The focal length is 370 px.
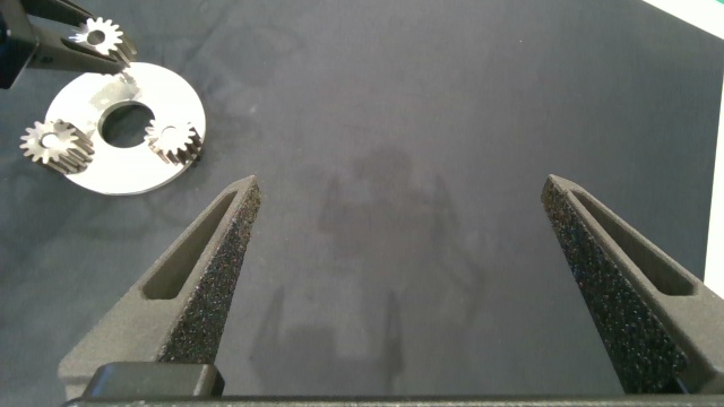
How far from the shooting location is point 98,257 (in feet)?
1.05

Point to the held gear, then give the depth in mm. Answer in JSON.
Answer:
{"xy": [101, 36], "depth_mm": 297}

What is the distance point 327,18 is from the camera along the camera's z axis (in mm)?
430

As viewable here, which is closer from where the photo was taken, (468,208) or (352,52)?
(468,208)

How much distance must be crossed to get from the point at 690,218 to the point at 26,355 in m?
0.67

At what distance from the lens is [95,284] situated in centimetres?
31.2

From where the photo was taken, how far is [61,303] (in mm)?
304

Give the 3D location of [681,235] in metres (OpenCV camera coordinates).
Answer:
(0.358, 0.036, 0.415)

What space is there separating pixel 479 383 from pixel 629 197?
10.91 inches

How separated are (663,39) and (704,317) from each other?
0.61 meters

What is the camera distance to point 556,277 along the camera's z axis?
1.238 ft

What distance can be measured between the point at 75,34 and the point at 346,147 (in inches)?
9.60

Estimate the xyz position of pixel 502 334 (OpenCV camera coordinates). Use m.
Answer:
(0.130, 0.125, 0.352)

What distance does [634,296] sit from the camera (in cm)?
8.0

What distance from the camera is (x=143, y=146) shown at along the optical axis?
1.127ft

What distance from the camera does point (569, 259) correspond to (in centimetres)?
11.1

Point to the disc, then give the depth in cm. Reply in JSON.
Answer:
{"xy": [125, 175], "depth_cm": 33.4}

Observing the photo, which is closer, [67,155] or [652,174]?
[67,155]

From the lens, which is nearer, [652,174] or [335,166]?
[335,166]
